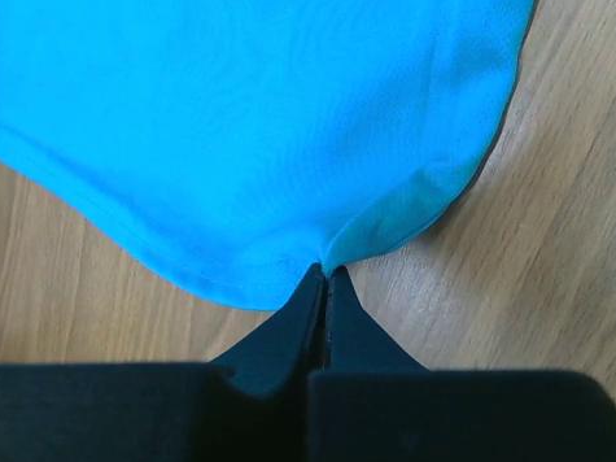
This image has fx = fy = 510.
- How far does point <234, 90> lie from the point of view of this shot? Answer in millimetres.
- It's roughly 193mm from the lens.
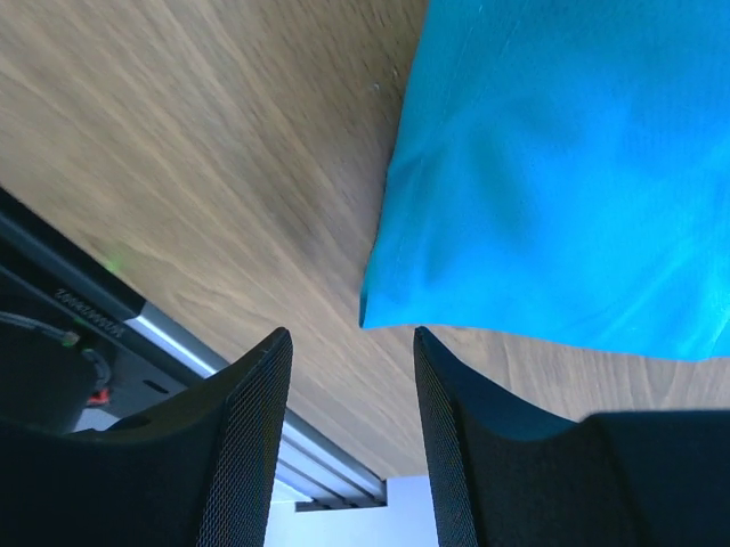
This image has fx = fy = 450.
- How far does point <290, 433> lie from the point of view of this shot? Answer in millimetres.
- It's roughly 299mm from the lens.
